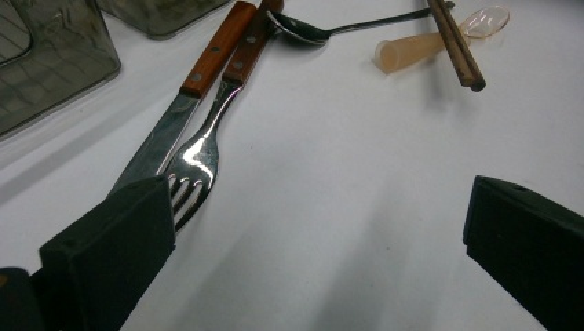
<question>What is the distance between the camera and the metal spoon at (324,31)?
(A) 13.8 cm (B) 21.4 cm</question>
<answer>(B)</answer>
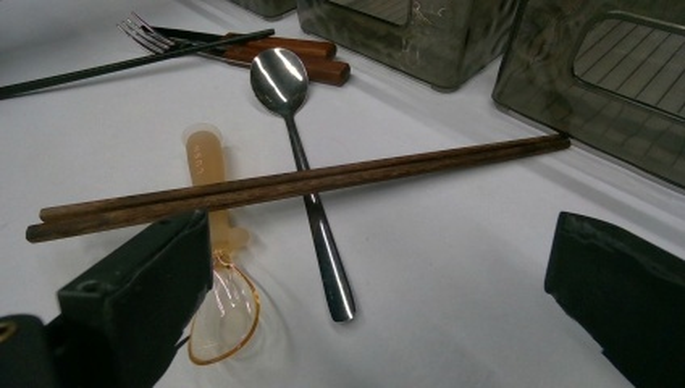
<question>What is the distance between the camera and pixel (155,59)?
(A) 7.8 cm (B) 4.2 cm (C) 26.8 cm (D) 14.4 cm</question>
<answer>(C)</answer>
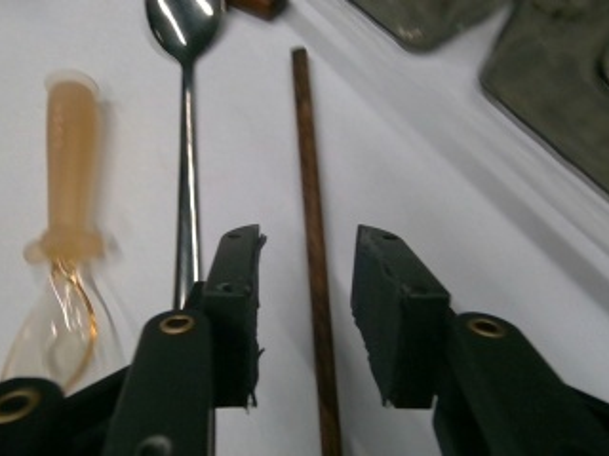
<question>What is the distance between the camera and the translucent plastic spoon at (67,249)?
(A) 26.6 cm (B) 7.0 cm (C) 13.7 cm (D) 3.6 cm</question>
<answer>(C)</answer>
